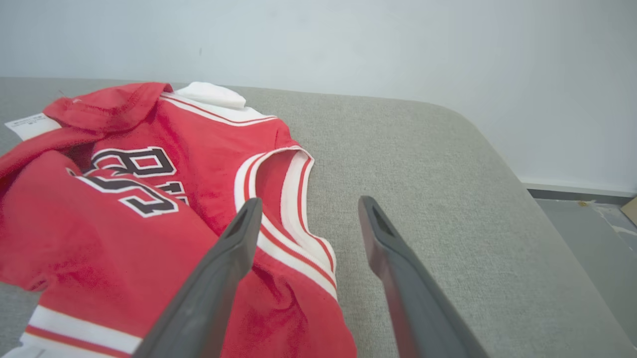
- Distance of the surface at [239, 225] from the lens (cm)? Answer in a sentence.
- The surface at [239, 225] appears at a camera distance of 9.3 cm.
- Distance of the surface at [377, 144] from the lens (cm)? Answer in a sentence.
- The surface at [377, 144] appears at a camera distance of 30.2 cm.
- Distance of the surface at [349, 54] from the lens (cm)? Answer in a sentence.
- The surface at [349, 54] appears at a camera distance of 48.2 cm.
- Distance of the surface at [391, 48] from the lens (cm)? Answer in a sentence.
- The surface at [391, 48] appears at a camera distance of 47.4 cm.
